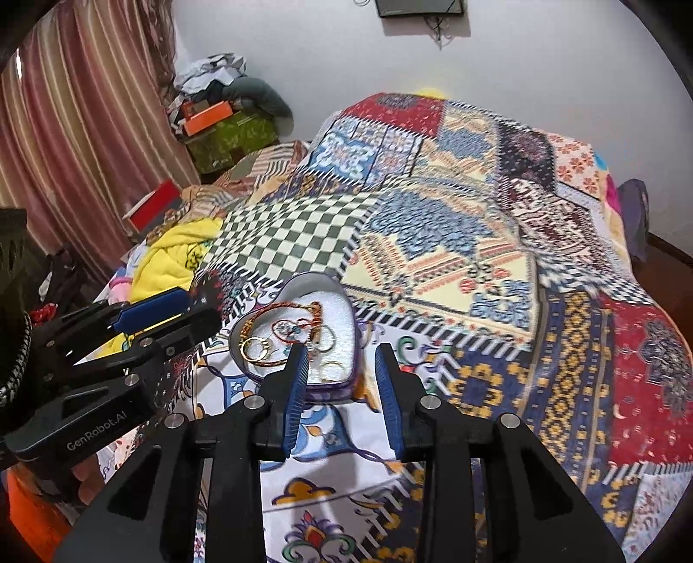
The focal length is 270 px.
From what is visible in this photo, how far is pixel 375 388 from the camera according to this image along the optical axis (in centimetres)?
18.8

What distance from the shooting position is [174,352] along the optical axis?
0.378 ft

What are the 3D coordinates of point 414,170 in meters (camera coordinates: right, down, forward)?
(0.150, -0.227, 0.478)

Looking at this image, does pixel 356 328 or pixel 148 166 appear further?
pixel 148 166

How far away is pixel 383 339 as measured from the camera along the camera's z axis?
8.21 inches

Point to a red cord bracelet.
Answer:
(286, 321)

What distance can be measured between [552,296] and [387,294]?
0.15m

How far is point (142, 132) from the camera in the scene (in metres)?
1.17

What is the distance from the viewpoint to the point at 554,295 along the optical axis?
17.4cm

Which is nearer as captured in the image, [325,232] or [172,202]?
[325,232]

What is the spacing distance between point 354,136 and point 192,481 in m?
0.62

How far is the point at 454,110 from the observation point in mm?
528

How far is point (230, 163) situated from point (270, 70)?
0.66m

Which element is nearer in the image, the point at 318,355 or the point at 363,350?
the point at 318,355

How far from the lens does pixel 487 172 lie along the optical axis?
437mm

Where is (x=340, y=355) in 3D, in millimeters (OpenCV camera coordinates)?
(2, 48, 183)

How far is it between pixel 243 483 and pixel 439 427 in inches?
2.07

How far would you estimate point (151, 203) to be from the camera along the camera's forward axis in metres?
0.94
